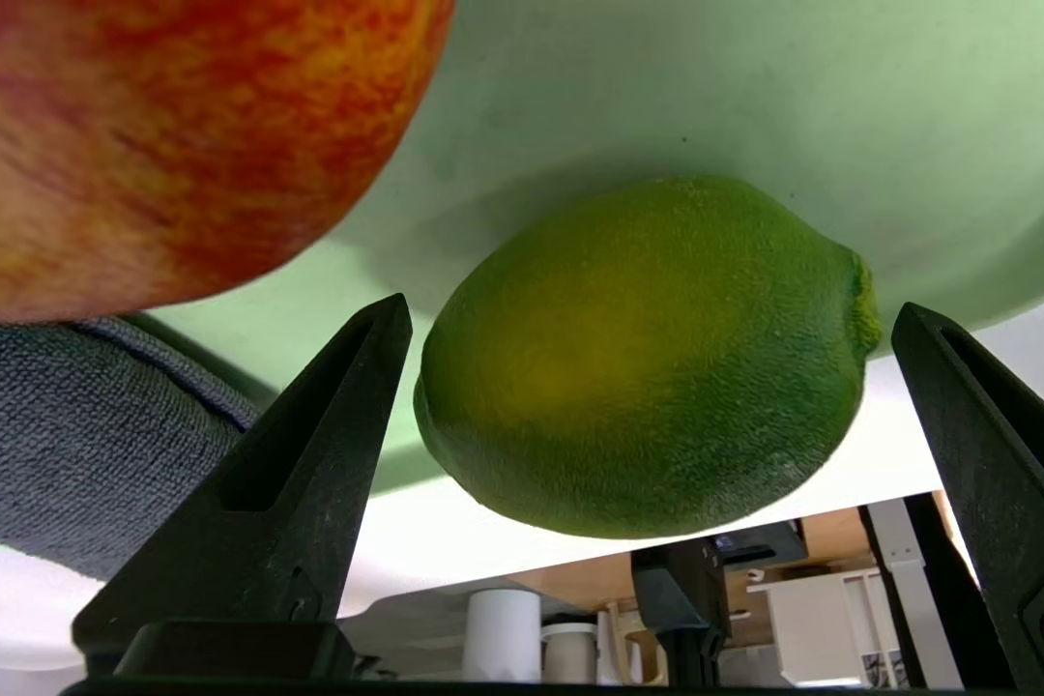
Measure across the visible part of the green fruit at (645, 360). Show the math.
Actual size ≈ 5.9 cm
Opposite edges: (616, 188), (676, 536)
Apparent size = √((676 − 616)² + (536 − 188)²) = 353 px
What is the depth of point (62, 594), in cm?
36.3
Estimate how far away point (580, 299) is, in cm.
9.2
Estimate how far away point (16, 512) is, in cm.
12.8
